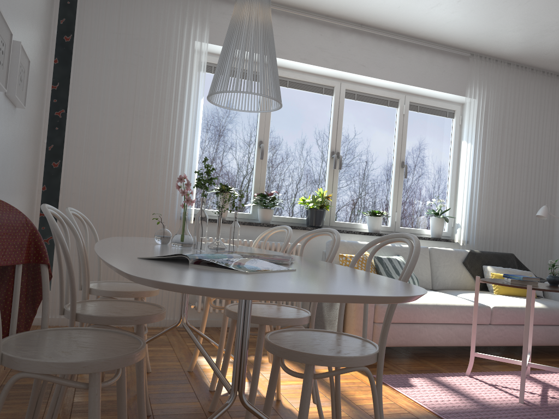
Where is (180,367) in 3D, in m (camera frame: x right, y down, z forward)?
(-0.60, 0.92, 2.96)

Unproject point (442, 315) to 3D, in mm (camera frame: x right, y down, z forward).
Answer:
(1231, 736, 3644)

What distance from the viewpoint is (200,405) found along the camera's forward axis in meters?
2.38

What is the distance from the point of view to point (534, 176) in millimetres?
5322

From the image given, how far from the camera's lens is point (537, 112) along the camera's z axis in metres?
5.34

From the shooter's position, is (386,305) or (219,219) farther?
(386,305)

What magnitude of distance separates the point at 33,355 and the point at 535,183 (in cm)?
539

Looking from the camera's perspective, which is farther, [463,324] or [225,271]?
[463,324]

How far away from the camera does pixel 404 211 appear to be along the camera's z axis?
5.16 metres

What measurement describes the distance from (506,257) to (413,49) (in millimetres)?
2293

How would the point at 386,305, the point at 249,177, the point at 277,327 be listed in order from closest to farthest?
the point at 277,327, the point at 386,305, the point at 249,177

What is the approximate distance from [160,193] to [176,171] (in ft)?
0.75

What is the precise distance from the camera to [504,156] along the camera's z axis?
17.0ft

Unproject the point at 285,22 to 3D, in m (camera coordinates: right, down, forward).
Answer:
(0.05, -1.79, 4.42)

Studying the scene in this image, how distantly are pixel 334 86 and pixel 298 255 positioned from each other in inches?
70.5

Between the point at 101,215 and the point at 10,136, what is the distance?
4.38ft

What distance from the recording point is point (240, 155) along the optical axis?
4.55 metres

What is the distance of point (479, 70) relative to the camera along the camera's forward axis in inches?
200

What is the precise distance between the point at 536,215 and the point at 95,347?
15.4 feet

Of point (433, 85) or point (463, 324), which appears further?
point (433, 85)

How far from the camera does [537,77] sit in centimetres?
532

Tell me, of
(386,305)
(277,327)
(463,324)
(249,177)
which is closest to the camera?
(277,327)

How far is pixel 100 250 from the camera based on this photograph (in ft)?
5.49
